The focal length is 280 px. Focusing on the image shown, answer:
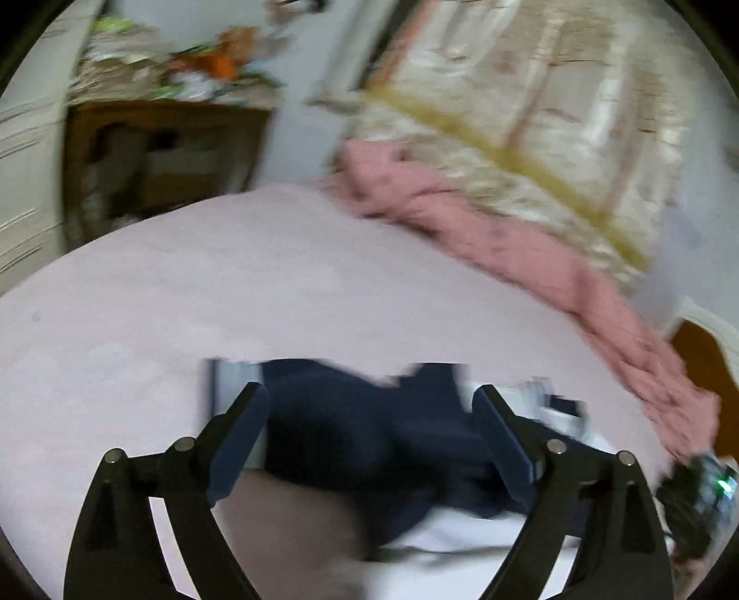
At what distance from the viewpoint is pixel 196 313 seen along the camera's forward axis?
10.69 inches

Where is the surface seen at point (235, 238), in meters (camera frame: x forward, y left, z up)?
(0.427, 0.219, 0.116)

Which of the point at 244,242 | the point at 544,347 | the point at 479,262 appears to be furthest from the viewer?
the point at 479,262

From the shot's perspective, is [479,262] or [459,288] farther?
[479,262]

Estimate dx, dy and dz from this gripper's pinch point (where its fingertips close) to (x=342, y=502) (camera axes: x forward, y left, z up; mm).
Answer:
(45, 18, -110)

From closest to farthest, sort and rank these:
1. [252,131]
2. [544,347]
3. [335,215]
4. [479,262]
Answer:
[544,347] < [335,215] < [479,262] < [252,131]

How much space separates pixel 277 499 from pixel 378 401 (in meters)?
0.126

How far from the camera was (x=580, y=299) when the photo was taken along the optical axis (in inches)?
31.56

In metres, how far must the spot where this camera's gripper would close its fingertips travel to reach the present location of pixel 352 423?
0.108

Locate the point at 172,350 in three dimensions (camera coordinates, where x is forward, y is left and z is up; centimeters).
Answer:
(22.1, 18.5, -4.0)

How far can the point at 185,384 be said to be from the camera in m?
0.202

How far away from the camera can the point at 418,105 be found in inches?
32.85

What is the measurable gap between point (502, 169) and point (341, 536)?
1201 mm

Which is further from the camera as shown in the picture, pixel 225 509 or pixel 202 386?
pixel 202 386

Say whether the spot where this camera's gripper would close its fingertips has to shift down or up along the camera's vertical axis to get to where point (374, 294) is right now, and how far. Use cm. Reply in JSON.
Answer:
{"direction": "up", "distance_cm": 5.6}

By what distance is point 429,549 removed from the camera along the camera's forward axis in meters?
0.158

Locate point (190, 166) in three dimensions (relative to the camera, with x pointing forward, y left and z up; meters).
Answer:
(0.998, 0.809, 0.648)

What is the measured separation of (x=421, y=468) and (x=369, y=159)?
0.732 metres

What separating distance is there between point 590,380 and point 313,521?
0.669 metres

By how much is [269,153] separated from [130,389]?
4.310ft

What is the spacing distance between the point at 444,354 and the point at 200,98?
1.109m

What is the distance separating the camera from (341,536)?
15.3 cm

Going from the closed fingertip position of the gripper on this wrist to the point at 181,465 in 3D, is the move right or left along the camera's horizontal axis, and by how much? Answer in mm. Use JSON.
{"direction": "left", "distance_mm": 51}

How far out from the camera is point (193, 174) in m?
1.031

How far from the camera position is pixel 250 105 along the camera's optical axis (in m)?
0.869

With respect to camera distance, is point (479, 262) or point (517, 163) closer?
point (479, 262)

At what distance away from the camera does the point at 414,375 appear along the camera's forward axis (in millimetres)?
311
